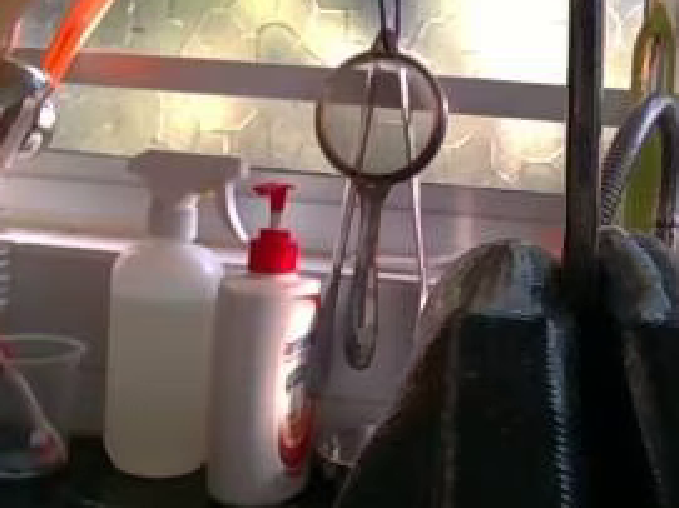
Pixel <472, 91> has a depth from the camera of 61.8 centimeters.
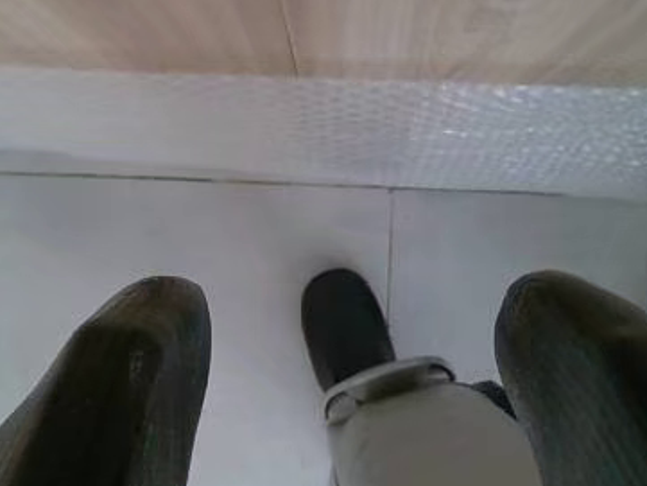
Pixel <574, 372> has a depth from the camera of 8.0 centimeters.
